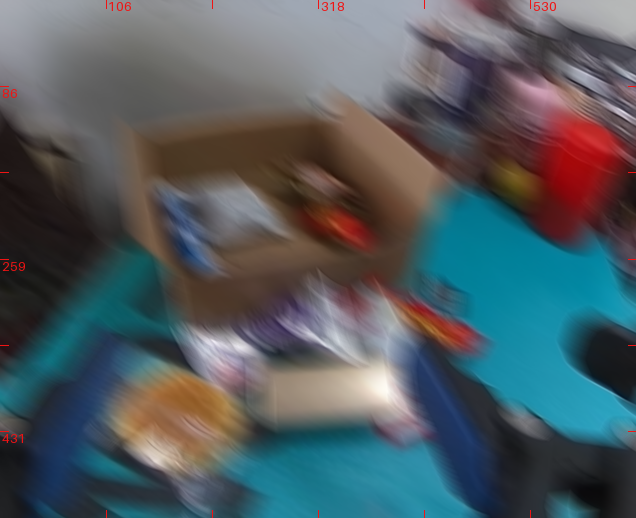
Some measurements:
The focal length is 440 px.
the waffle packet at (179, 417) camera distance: 27 centimetres.
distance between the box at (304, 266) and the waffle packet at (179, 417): 15 centimetres.
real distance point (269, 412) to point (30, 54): 91 centimetres.
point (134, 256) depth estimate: 43 centimetres.
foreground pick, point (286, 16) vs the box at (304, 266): The box at (304, 266).
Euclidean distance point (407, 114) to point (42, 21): 75 centimetres.
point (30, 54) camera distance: 71 centimetres.
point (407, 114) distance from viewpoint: 57 centimetres.
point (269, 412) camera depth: 28 centimetres.
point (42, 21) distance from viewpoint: 66 centimetres.
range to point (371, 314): 37 centimetres.
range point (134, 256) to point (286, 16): 46 centimetres.
